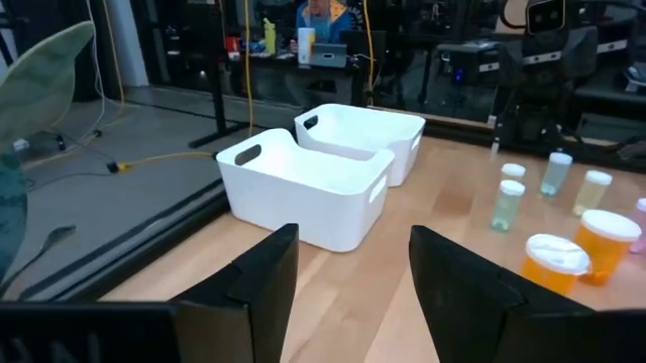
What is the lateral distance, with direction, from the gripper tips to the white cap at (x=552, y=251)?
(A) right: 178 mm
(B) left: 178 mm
(A)
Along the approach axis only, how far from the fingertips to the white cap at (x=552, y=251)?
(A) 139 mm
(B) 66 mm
(A)
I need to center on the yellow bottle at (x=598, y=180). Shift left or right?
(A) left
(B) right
(B)
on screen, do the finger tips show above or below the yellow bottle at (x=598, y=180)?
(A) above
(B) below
(B)
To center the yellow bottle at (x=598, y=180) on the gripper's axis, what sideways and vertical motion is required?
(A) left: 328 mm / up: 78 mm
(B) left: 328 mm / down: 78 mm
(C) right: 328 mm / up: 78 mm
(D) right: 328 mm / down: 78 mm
(D)
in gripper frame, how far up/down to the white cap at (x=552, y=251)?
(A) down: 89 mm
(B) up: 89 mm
(A)
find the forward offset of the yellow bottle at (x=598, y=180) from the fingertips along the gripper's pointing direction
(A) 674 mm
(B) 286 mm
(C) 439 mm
(B)
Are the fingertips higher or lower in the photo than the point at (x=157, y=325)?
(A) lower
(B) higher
(B)
